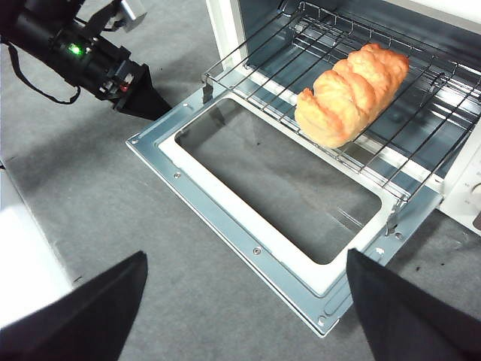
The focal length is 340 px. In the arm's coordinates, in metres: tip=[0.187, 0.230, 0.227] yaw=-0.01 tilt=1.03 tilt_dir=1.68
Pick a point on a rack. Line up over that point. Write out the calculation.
Rack: at (404, 152)
Going straight down, the gripper lands: below the image
Error right in the image ≈ 0.127 m
Error up in the image ≈ 0.175 m
Image right, in the arm's axes = (cos(yaw), sin(yaw)) = (cos(-0.01), sin(-0.01)) = (1.000, -0.010)
Image up, in the arm's axes = (-sin(yaw), cos(yaw)) = (0.010, 1.000)
Move = error right × image right + error up × image up = 0.127 × (1.000, -0.010) + 0.175 × (0.010, 1.000) = (0.129, 0.174) m
New position = tip + move = (0.187, 0.230) + (0.129, 0.174) = (0.316, 0.404) m
Distance to move = √(0.129² + 0.174²) = 0.217 m
Lined up already (within 0.02 m)? 0.217 ≥ 0.02, so no
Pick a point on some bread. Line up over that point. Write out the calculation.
Bread: at (353, 92)
Going straight down, the gripper lands: below the image
Error right in the image ≈ 0.072 m
Error up in the image ≈ 0.174 m
Image right, in the arm's axes = (cos(yaw), sin(yaw)) = (cos(-0.01), sin(-0.01)) = (1.000, -0.010)
Image up, in the arm's axes = (-sin(yaw), cos(yaw)) = (0.010, 1.000)
Move = error right × image right + error up × image up = 0.072 × (1.000, -0.010) + 0.174 × (0.010, 1.000) = (0.074, 0.173) m
New position = tip + move = (0.187, 0.230) + (0.074, 0.173) = (0.261, 0.403) m
Distance to move = √(0.074² + 0.173²) = 0.188 m
Lined up already (within 0.02 m)? 0.188 ≥ 0.02, so no
